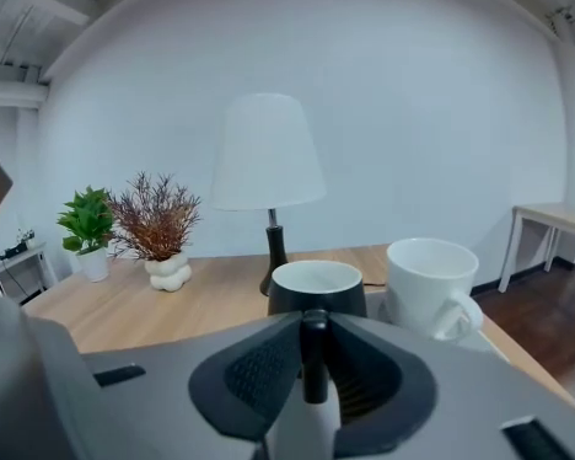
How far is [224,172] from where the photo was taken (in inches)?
10.49

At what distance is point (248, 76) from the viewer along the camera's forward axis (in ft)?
2.748

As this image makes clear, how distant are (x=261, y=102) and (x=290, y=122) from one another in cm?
5.3

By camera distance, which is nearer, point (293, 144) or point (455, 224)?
point (293, 144)

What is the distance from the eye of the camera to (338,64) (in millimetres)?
732

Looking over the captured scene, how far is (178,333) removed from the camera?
289mm

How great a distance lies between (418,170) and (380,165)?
0.219m

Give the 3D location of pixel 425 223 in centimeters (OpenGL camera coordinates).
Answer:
(77.0, 3.2, -86.7)

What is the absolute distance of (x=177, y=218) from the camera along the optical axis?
40.6 cm

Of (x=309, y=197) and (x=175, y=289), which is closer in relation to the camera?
(x=309, y=197)

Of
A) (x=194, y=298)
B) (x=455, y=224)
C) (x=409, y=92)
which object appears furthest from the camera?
(x=455, y=224)

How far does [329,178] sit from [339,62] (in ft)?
2.088

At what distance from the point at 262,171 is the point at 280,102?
0.363 feet

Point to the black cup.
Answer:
[316, 289]

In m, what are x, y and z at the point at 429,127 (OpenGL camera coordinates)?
(0.736, 0.546, -0.724)

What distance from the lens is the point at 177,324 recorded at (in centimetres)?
31.4

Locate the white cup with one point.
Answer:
(430, 277)

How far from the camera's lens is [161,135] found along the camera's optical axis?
103.4 centimetres

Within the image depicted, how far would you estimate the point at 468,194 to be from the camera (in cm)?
76.7
